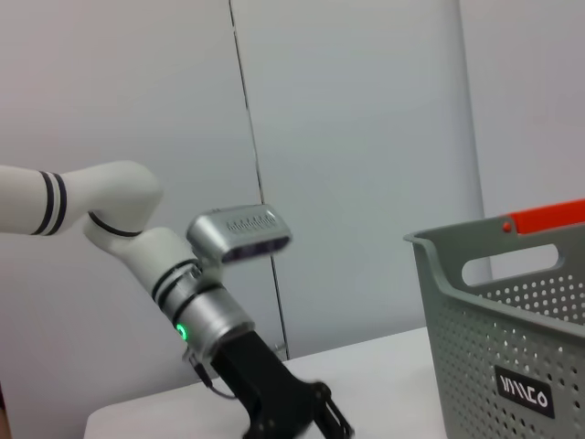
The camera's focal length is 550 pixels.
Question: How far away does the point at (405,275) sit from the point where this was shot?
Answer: About 91.2 cm.

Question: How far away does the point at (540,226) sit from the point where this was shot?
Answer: About 56.5 cm.

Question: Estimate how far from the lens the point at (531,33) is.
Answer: About 74.6 cm.

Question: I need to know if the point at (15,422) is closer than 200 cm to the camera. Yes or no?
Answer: Yes.

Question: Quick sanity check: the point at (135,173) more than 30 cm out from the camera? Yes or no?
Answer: Yes.

